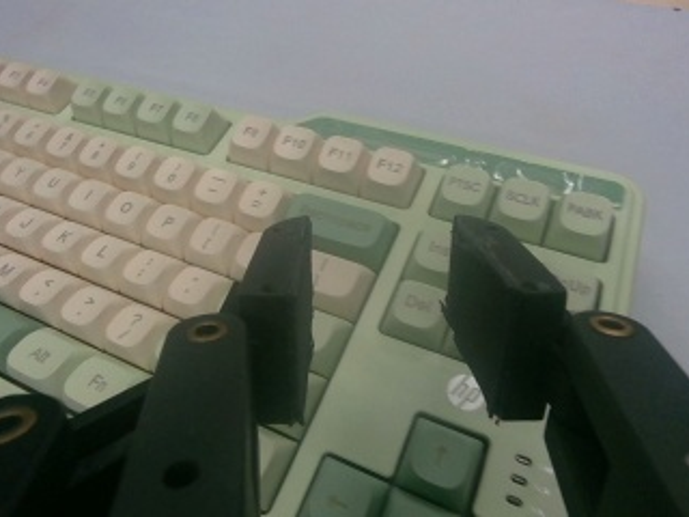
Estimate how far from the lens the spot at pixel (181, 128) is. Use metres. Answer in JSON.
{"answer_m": 0.187}

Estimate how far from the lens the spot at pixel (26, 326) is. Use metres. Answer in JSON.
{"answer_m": 0.149}

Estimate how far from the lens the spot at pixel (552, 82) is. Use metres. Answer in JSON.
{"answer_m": 0.246}

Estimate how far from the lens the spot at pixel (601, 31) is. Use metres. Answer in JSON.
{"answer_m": 0.271}

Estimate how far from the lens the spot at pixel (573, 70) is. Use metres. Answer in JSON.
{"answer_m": 0.251}

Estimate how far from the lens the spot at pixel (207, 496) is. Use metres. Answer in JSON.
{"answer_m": 0.046}

